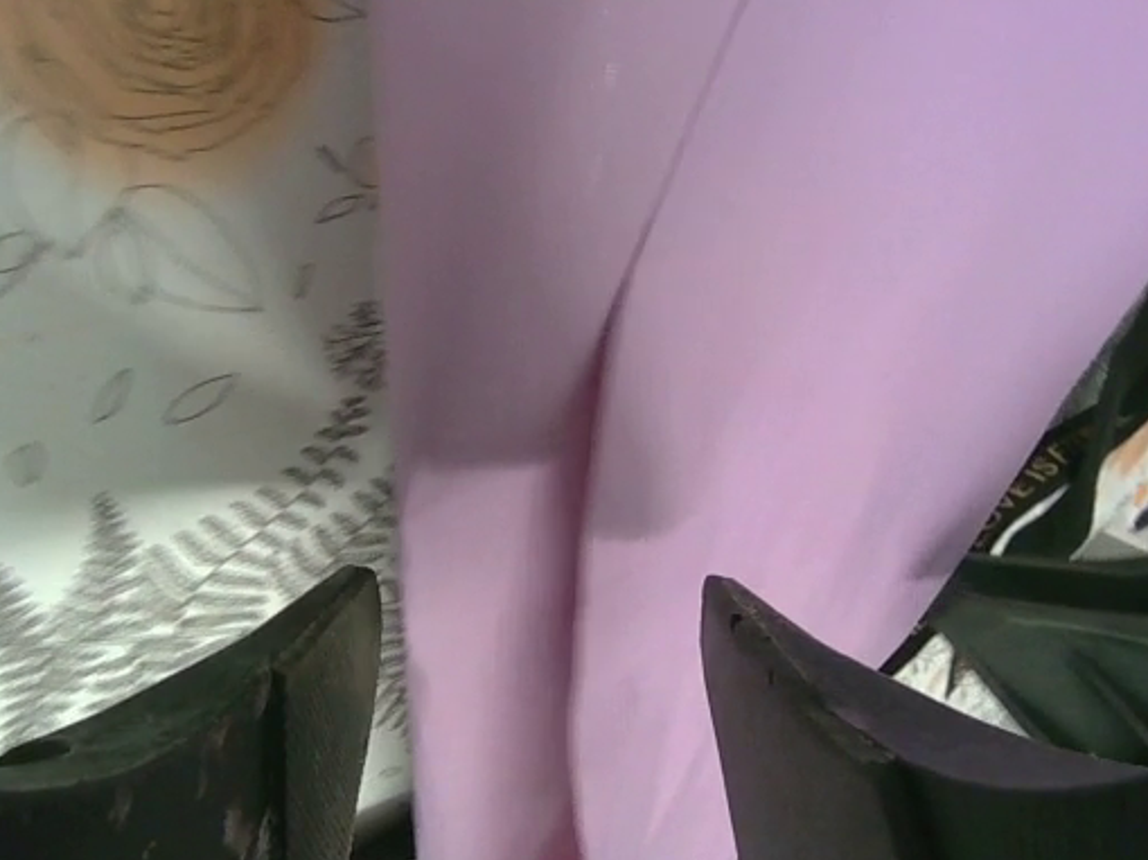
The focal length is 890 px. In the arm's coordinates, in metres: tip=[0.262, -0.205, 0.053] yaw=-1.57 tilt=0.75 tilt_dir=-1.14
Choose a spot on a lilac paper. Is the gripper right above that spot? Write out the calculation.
Lilac paper: at (952, 147)
Going straight down, the gripper lands at: (425, 500)
Gap right in the image ≈ 0.134 m
Gap up in the image ≈ 0.050 m
Image right, in the arm's axes = (cos(yaw), sin(yaw)) = (cos(-1.57), sin(-1.57)) = (0.001, -1.000)
Image up, in the arm's axes = (-sin(yaw), cos(yaw)) = (1.000, 0.001)
Move = gap right · image right + gap up · image up = 0.134 · (0.001, -1.000) + 0.050 · (1.000, 0.001) = (0.050, -0.134) m
New position = tip + move = (0.262, -0.205) + (0.050, -0.134) = (0.312, -0.339) m
Distance to move = √(0.050² + (-0.134)²) = 0.143 m
Lined up (within 0.02 m)? 0.143 ≥ 0.02, so no
